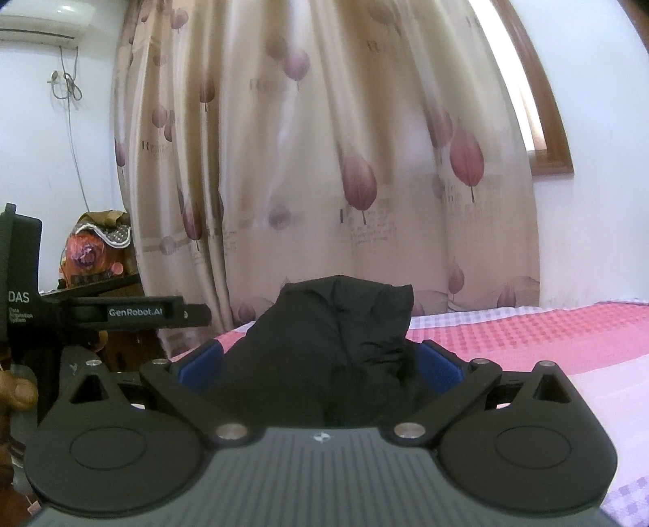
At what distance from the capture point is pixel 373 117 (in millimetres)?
641

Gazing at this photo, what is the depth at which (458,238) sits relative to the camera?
0.632 metres

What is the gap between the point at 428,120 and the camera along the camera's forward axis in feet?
1.900

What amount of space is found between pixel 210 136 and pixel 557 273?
3.467 ft

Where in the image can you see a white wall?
(600, 203)

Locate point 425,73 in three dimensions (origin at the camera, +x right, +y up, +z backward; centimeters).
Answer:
(22.3, 47.7, -54.7)

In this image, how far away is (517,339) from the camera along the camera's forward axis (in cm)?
50.0

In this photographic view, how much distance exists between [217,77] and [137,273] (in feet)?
2.574

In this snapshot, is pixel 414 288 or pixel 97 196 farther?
pixel 97 196

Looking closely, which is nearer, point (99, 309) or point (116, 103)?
point (99, 309)

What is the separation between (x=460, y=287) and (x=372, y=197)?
29.6 centimetres

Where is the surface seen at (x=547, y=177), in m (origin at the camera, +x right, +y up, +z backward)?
(0.514, 0.243, -0.540)

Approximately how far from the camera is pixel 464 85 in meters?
0.524

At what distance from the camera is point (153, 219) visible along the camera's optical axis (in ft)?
3.342

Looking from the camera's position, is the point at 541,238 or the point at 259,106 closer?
the point at 541,238

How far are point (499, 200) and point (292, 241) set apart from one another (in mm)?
561

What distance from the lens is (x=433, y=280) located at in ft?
2.328

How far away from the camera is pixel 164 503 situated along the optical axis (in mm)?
33

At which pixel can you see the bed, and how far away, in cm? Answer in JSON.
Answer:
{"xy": [548, 337], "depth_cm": 47.3}
